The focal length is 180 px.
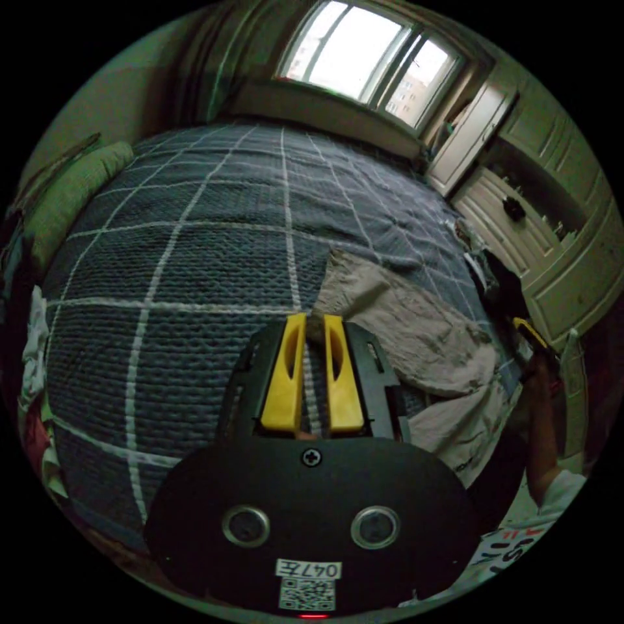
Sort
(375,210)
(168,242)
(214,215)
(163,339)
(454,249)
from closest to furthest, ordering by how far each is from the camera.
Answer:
(163,339) → (168,242) → (214,215) → (375,210) → (454,249)

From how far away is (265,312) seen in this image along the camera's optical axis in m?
0.23

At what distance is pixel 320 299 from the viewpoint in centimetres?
27.7

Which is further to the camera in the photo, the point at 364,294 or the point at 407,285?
the point at 407,285

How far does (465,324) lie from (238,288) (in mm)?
545

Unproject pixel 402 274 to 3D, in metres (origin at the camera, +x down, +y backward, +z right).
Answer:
(-0.106, -0.419, 0.220)

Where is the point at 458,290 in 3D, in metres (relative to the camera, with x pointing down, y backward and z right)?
(-0.095, -0.542, 0.526)

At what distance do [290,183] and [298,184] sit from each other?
0.99 inches

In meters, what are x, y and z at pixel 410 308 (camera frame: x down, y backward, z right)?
(-0.018, -0.347, 0.198)

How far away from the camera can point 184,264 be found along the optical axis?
0.23 metres

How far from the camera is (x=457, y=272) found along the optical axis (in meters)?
0.62

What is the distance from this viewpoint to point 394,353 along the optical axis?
0.27 metres

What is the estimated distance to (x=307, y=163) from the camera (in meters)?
0.60

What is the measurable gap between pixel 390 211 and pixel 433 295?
43.7 centimetres

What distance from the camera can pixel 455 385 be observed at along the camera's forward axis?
0.28 m

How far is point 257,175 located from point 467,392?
0.74 meters

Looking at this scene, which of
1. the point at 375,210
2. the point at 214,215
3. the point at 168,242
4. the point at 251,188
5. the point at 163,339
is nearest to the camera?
the point at 163,339

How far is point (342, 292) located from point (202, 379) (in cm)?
23.5

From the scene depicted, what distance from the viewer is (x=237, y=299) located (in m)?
0.23

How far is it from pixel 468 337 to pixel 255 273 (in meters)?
0.53

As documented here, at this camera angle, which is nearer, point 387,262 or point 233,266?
point 233,266

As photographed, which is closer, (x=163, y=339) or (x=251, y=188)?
(x=163, y=339)

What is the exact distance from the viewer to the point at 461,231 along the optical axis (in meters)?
0.83
